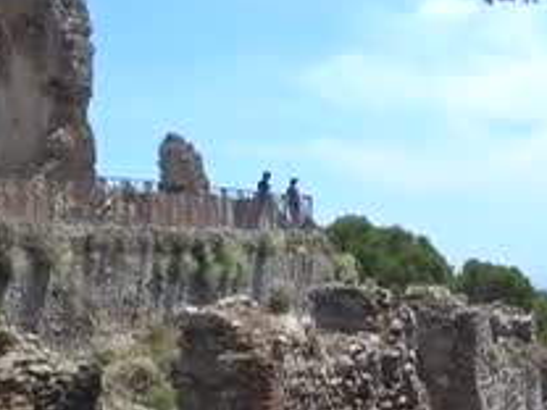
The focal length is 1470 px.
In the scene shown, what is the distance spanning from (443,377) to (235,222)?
457 inches

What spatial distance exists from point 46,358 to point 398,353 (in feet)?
18.9

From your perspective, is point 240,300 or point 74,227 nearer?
point 240,300

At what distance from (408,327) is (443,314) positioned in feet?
6.13

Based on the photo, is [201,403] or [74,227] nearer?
[201,403]

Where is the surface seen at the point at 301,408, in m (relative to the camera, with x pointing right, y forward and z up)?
(0.21, 11.27, -1.56)

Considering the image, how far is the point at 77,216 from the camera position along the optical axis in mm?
22823

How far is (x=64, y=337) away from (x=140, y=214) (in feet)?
14.6

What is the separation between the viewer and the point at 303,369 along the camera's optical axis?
11381 mm

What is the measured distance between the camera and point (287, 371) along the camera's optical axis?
1108 cm

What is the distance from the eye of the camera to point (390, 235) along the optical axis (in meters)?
51.1

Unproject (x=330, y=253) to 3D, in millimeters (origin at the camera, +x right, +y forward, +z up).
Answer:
(1157, 30816, -1015)

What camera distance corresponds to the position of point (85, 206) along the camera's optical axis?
76.7 feet

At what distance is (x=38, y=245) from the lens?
799 inches

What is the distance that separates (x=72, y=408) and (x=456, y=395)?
8.78 meters

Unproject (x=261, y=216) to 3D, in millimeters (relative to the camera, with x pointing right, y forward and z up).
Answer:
(-236, 28405, -230)

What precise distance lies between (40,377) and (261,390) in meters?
3.01

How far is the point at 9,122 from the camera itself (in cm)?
3129

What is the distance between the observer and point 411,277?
151 feet

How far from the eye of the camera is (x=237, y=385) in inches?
421
